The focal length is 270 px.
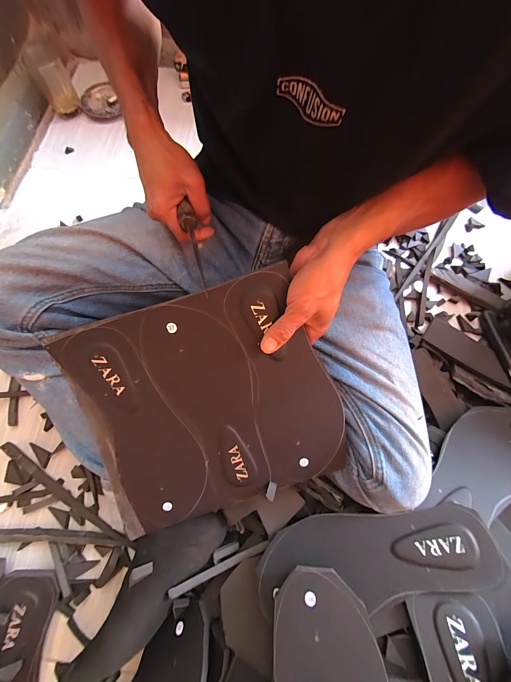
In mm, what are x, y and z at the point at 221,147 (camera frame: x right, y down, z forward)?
(-39, -223, 307)

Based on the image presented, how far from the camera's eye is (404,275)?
516 millimetres

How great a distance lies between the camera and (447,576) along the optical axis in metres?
0.269

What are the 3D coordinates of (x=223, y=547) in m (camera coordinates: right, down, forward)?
(-0.042, 0.272, 0.350)

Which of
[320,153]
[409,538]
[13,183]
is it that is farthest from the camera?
[13,183]

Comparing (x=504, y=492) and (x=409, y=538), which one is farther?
(x=504, y=492)

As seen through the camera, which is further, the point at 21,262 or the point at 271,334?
the point at 21,262

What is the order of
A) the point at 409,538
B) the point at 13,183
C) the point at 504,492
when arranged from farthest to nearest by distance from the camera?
the point at 13,183 > the point at 504,492 > the point at 409,538

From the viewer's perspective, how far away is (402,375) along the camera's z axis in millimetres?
334

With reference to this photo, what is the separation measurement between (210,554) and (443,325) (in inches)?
20.23

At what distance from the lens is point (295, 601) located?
0.903ft

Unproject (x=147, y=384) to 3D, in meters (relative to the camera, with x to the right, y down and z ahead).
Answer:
(-0.116, 0.047, 0.284)

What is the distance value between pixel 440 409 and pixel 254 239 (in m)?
0.388

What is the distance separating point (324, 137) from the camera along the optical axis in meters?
0.253

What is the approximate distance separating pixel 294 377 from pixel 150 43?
0.403 meters

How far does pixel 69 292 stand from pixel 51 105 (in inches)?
23.84

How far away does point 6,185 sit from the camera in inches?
21.81

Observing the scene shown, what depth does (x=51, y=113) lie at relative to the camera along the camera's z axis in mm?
622

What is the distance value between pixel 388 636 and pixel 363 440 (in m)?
0.189

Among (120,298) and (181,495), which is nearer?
(181,495)

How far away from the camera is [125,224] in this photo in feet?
1.175

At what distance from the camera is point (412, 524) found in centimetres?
30.3

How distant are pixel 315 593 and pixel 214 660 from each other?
0.470ft
